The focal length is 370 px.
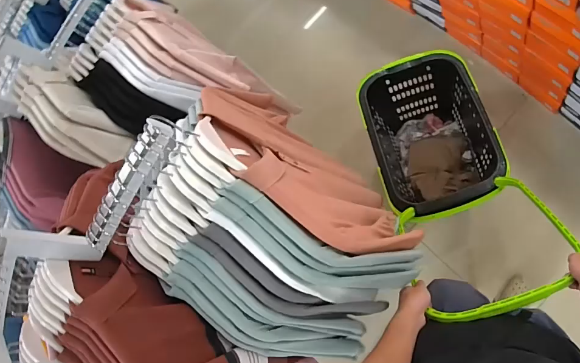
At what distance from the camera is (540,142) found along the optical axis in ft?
4.289

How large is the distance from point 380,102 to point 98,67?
0.950 meters

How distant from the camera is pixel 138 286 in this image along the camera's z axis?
1.700 feet

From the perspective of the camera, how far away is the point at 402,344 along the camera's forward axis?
53.0 cm

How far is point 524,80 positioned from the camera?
125.4cm

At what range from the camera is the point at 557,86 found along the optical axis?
3.488ft

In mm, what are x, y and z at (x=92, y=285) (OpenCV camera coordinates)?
(-296, 136, 468)

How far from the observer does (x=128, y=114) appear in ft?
2.792

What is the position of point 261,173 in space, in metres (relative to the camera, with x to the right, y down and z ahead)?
(-0.039, -0.011, 0.515)

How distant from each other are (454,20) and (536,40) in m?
0.491

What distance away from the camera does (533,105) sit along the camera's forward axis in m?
1.285

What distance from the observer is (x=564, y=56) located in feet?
2.894

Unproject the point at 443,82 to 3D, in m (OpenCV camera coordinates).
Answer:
(0.582, -0.397, 1.331)

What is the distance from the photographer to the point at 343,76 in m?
1.881
